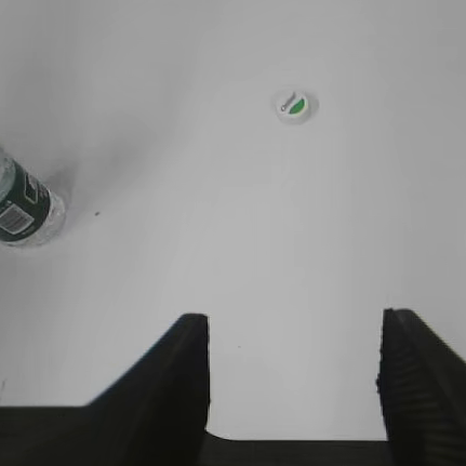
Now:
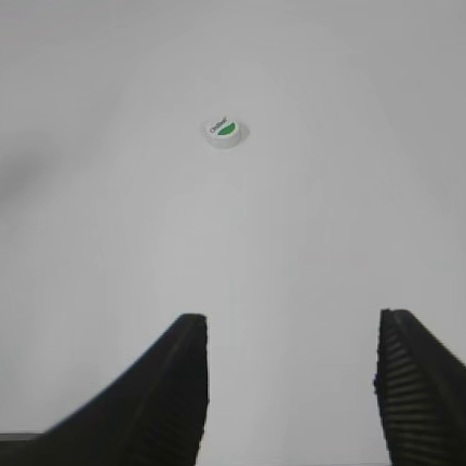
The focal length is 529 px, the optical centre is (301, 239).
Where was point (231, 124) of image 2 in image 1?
[301, 100]
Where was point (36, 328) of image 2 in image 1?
[146, 313]
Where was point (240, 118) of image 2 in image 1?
[309, 89]
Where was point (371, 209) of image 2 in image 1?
[439, 190]
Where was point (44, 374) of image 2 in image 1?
hidden
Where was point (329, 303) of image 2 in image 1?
[395, 290]
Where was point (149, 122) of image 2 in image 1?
[222, 100]
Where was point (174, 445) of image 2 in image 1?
on the gripper
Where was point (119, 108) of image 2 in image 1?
[193, 85]
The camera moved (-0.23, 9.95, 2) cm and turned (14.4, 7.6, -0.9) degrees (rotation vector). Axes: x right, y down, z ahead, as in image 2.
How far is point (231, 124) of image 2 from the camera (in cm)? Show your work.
Match in image 1: (301, 100)
Lens distortion: small
With the camera's turn undone = (301, 100) rotated by (-14.4, -7.6, 0.9) degrees = (232, 235)
Disparity in y = 235 - 124 = 111 px
Pixels from centre = 235 - 239 = -4 px
Depth = (focal length * move down - pixels from centre * move ahead) / disparity = (529 * 9.95 - (-4) * 2) / 111 = (5263.55 - (-8)) / 111 = 5271.55 / 111 = 47.5 cm
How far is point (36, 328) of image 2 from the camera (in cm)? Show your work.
Match in image 1: (146, 313)
Lens distortion: small
With the camera's turn undone = (146, 313) rotated by (-14.4, -7.6, 0.9) degrees = (49, 461)
Disparity in y = 461 - 328 = 133 px
Pixels from centre = 461 - 239 = 222 px
Depth = (focal length * move down - pixels from centre * move ahead) / disparity = (529 * 9.95 - 222 * 2) / 133 = (5263.55 - 444) / 133 = 4819.55 / 133 = 36.2 cm
